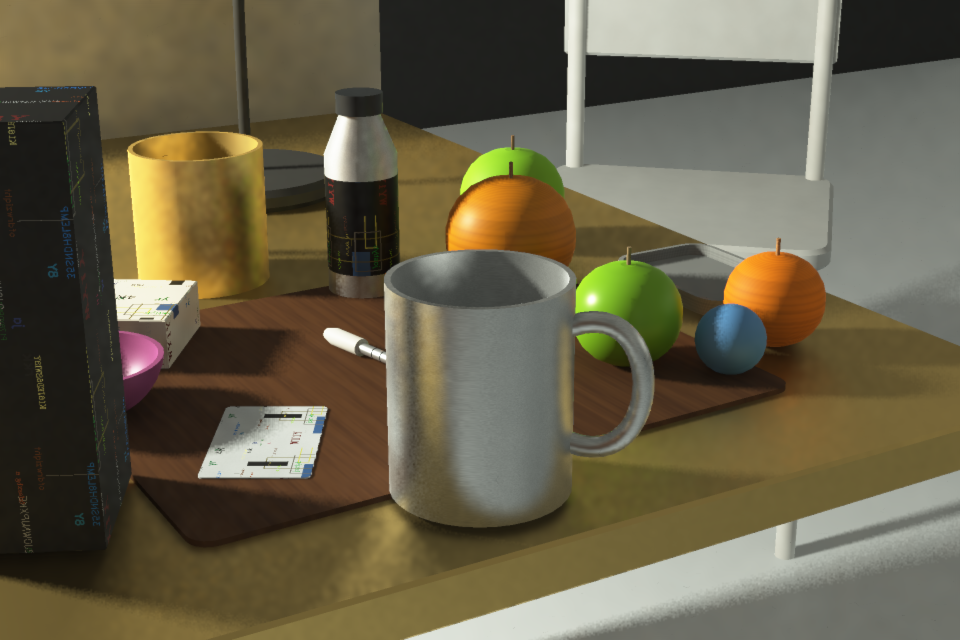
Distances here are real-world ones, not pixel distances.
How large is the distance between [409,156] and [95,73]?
0.313 meters

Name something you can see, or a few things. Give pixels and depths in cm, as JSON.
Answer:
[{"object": "bottle", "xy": [361, 196], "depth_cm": 92.1}, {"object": "plug", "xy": [353, 344], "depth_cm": 84.2}]

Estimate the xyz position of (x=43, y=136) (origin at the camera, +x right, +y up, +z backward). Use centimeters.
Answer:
(-17.0, 7.1, -56.7)

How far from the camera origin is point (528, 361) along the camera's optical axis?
0.627 m

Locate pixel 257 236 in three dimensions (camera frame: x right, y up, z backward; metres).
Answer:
(-0.148, 0.055, -0.966)

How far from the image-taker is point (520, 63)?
16.024 feet

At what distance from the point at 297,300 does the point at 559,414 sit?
13.11 inches

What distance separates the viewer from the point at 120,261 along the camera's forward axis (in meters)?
1.030

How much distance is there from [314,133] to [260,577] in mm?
859

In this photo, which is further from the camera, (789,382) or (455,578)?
(789,382)

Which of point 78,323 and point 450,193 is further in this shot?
point 450,193

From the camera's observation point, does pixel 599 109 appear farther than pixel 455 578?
Yes

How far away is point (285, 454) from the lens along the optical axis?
0.719 metres

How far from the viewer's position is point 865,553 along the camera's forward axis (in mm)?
2089

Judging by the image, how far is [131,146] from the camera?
37.85 inches

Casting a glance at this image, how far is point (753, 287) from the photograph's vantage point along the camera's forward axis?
84.2 centimetres

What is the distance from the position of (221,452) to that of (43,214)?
185mm

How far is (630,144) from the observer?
4.537m
